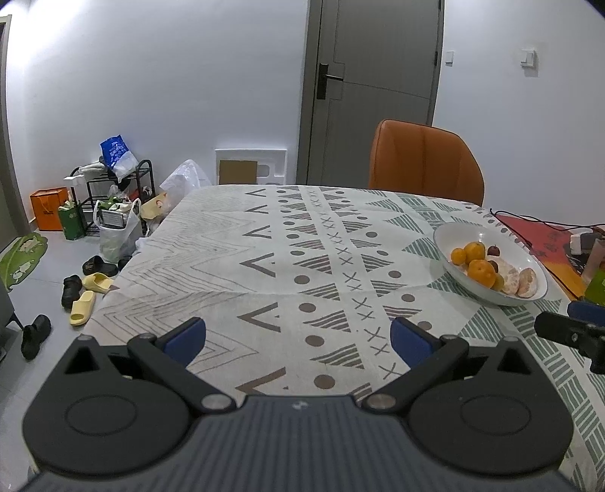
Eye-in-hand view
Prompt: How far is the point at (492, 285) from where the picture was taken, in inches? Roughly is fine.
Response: 12 in

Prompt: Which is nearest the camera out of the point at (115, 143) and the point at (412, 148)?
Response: The point at (412, 148)

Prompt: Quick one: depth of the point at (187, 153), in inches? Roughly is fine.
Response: 66 in

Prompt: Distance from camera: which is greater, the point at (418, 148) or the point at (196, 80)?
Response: The point at (196, 80)

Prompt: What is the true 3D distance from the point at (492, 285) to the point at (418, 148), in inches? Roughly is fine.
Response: 27 in

